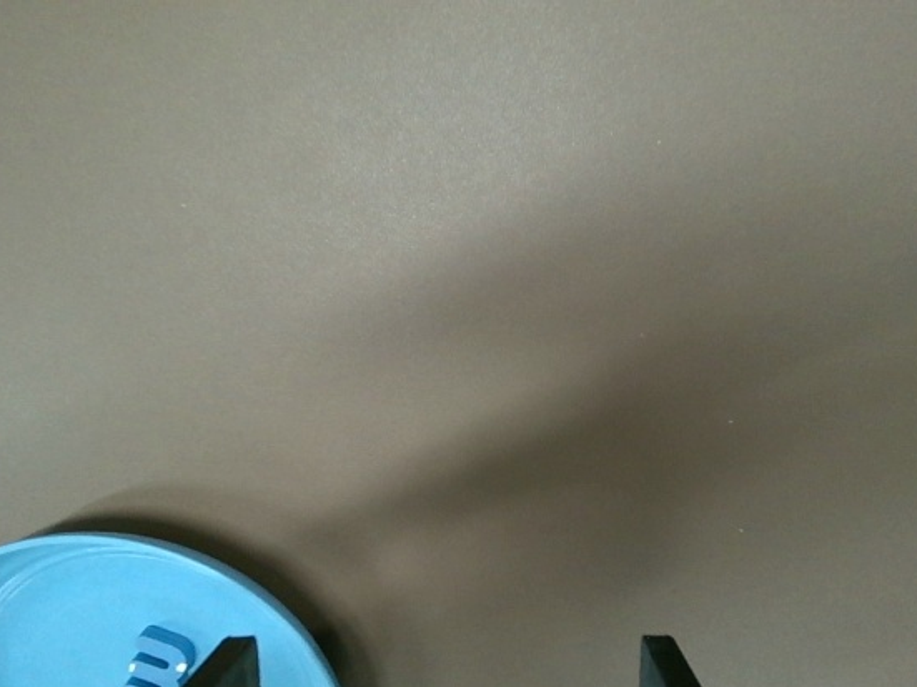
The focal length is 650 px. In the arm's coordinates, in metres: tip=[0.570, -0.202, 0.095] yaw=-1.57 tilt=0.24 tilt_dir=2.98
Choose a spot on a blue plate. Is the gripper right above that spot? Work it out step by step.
Blue plate: at (85, 627)
Spot straight below the gripper: (476, 479)
Offset right in the picture: about -0.174 m
Offset up in the picture: about -0.067 m
Picture right, in the arm's axes = (cos(yaw), sin(yaw)) = (cos(-1.57), sin(-1.57)) = (0.001, -1.000)
Picture up, in the arm's axes = (-sin(yaw), cos(yaw)) = (1.000, 0.001)
Move = offset right * picture right + offset up * picture up = -0.174 * (0.001, -1.000) + (-0.067) * (1.000, 0.001) = (-0.067, 0.174) m
Target = tip + move = (0.570, -0.202) + (-0.067, 0.174) = (0.503, -0.028) m
Length of the move = sqrt((-0.067)^2 + 0.174^2) = 0.186 m
Lined up (within 0.02 m)? 0.186 >= 0.02, so no
